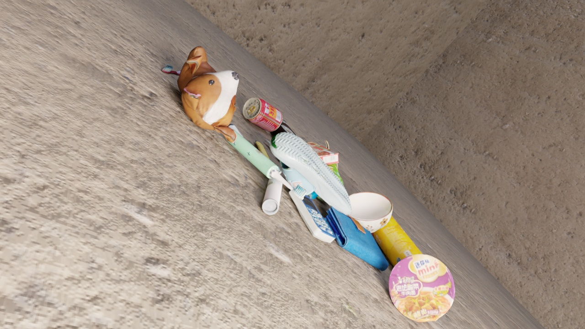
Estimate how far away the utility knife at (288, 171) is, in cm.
95.7
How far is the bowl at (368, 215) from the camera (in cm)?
96.8
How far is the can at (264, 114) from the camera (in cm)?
109.8
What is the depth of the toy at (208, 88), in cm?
77.2
